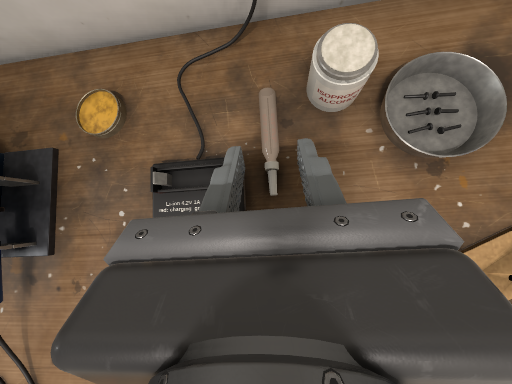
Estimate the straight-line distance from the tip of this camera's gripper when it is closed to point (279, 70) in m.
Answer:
0.135

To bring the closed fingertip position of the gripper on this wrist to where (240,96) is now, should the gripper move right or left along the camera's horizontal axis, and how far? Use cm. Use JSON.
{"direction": "left", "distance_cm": 2.8}

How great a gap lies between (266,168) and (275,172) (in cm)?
1.0

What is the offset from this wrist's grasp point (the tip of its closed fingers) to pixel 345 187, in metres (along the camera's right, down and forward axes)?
(0.081, 0.024, 0.057)

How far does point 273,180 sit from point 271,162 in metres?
0.018

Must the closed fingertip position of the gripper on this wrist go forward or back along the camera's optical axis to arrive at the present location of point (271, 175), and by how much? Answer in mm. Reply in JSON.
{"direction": "forward", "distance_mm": 54}

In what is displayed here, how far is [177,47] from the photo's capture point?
25.9 centimetres

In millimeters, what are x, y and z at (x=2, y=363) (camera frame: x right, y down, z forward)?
(-297, 201, 248)

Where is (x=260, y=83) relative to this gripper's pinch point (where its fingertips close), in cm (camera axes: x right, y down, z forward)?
(-0.6, -9.5, 7.9)

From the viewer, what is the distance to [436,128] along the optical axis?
21.0 centimetres

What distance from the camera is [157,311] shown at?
0.054 meters

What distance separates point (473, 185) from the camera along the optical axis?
0.203 metres

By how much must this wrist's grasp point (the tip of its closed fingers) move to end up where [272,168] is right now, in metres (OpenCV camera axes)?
(0.006, 0.005, 0.052)

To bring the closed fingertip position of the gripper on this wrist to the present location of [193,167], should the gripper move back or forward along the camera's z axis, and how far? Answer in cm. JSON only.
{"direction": "forward", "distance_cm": 5.3}

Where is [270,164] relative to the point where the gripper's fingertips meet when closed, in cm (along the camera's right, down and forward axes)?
(0.4, 0.1, 5.3)

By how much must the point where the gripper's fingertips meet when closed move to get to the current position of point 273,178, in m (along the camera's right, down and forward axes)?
(0.007, 0.015, 0.054)

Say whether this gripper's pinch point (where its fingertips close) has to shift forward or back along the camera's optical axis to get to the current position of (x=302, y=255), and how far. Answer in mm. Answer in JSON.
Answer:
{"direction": "back", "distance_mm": 99}

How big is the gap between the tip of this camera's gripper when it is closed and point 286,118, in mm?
92

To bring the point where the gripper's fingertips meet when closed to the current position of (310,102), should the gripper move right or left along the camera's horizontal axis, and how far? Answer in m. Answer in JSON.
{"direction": "right", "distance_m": 0.049}
